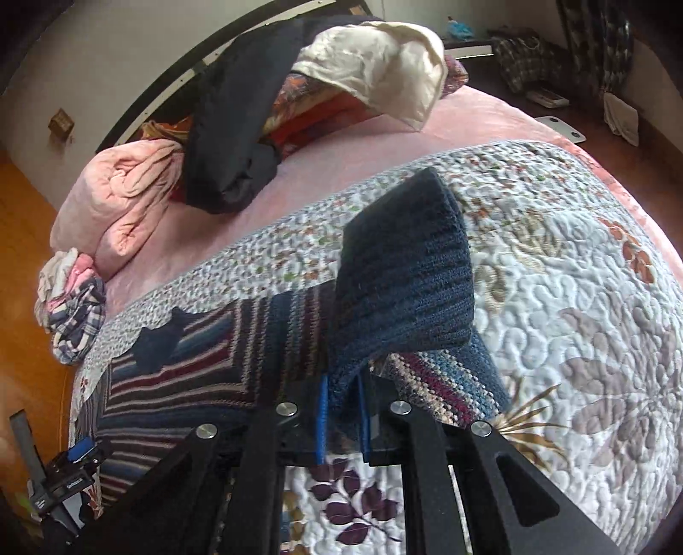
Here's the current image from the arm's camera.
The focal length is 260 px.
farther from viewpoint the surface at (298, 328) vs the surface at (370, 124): surface at (370, 124)
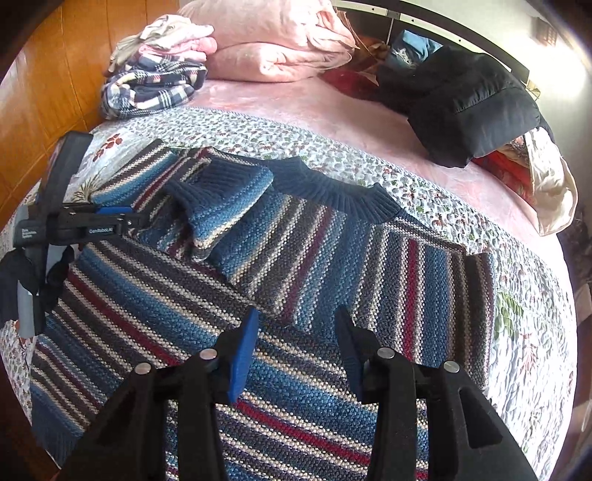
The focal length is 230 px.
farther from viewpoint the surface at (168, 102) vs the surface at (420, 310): surface at (168, 102)
